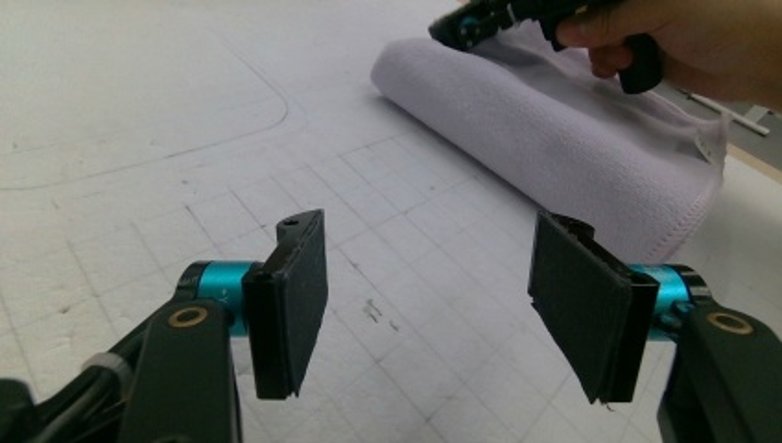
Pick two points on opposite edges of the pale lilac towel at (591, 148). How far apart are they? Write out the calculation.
Physical span ≈ 18.4 cm
Edge pixels: (388, 47), (706, 206)
Span in pixels = √((706 - 388)² + (206 - 47)²) = 356 px
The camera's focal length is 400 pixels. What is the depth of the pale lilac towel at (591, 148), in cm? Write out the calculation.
Distance from the camera = focal length · physical span / span in pixels = 400 · 18.4 / 356 = 20.7 cm
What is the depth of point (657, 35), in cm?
23.2
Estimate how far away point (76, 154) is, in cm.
16.3
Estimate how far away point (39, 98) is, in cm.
18.1
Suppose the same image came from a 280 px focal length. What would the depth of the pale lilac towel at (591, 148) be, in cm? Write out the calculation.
Distance from the camera = focal length · physical span / span in pixels = 280 · 18.4 / 356 = 14.5 cm
